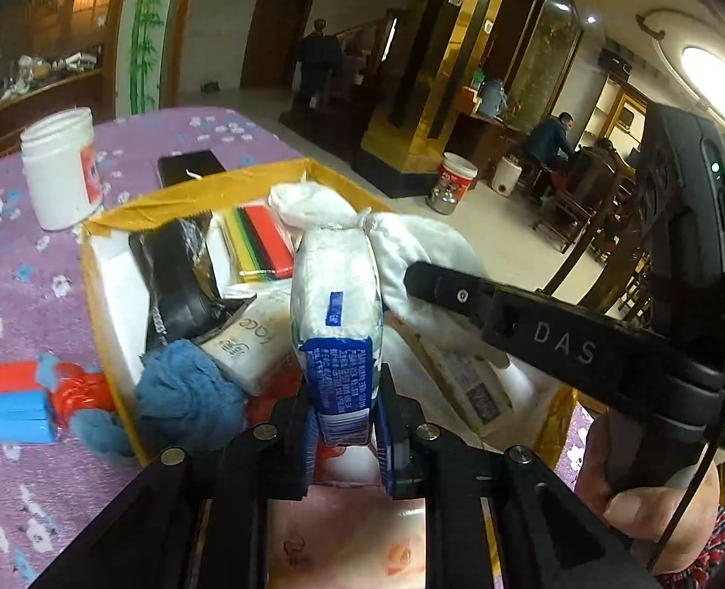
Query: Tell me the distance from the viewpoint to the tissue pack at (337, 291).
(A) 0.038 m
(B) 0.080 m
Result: (B) 0.080 m
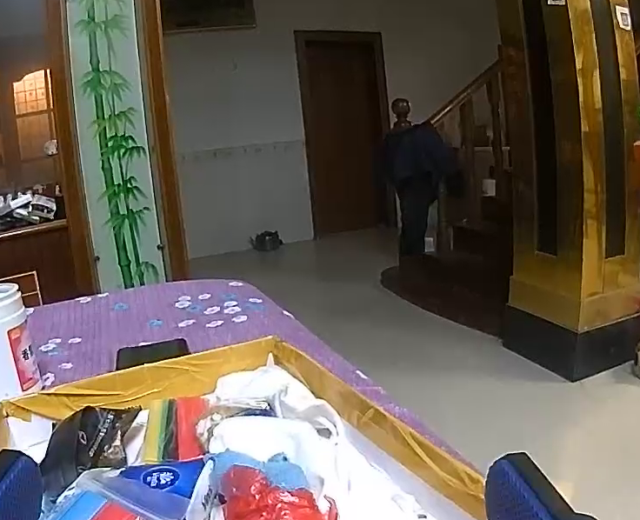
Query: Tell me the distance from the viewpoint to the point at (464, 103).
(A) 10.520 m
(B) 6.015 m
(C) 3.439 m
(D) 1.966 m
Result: (C) 3.439 m
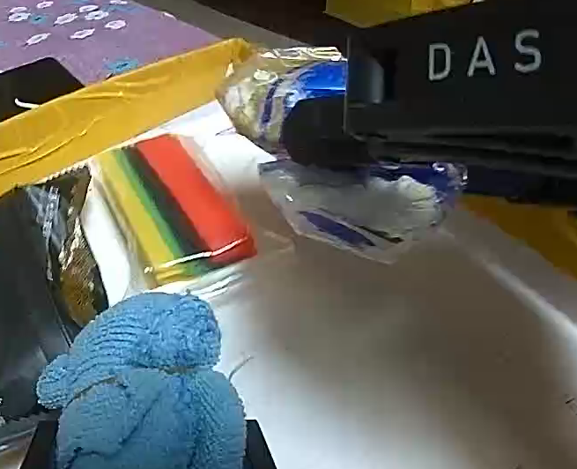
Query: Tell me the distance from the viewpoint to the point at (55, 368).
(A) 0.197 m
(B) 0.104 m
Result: (B) 0.104 m
